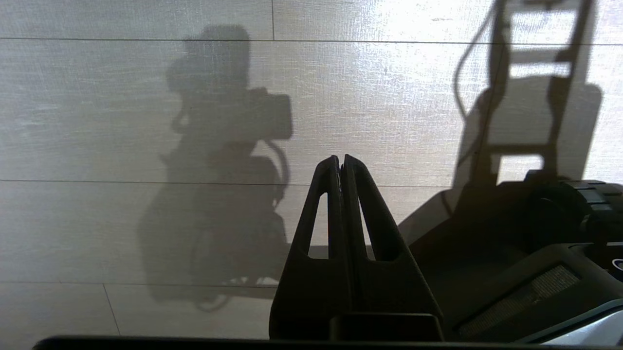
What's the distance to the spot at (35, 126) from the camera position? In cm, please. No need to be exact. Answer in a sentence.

That's 44 cm.

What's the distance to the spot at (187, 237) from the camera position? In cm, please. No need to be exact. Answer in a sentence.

That's 50 cm.

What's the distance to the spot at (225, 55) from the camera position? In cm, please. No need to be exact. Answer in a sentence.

That's 39 cm.

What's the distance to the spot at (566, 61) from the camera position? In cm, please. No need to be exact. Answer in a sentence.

That's 39 cm.

